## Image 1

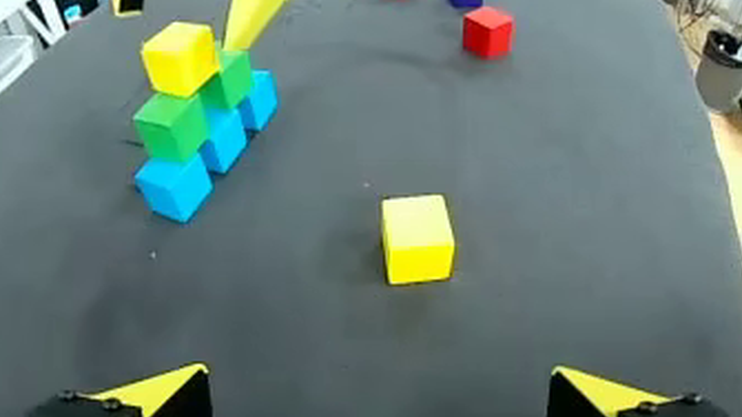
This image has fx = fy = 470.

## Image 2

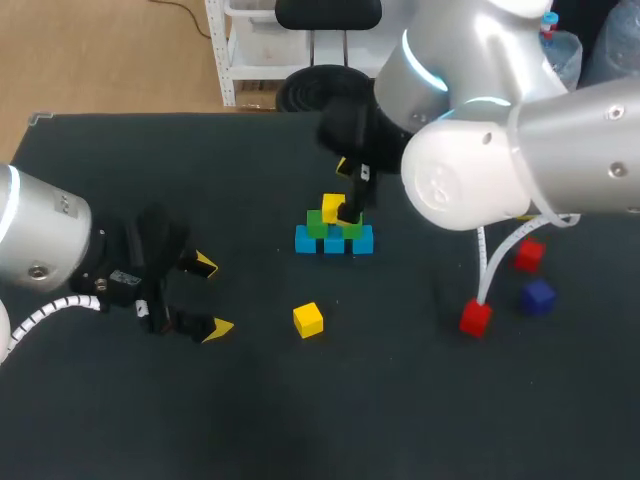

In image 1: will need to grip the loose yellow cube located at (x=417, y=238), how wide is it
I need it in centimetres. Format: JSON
{"value_cm": 3.2}

